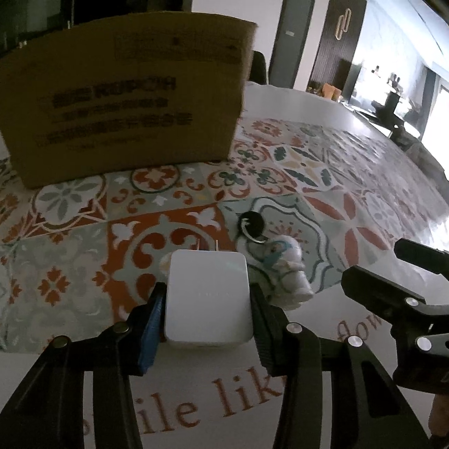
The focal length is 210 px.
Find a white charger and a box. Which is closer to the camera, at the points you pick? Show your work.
White charger: at (208, 309), depth ≈ 10.1 cm
Box: at (133, 91), depth ≈ 13.1 cm
Depths: 10.1 < 13.1
Closer to the camera: white charger
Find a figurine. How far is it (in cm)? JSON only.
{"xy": [283, 253], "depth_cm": 12.7}
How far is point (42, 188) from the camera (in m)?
0.173
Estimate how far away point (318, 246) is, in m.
0.165
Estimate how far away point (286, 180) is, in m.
0.213
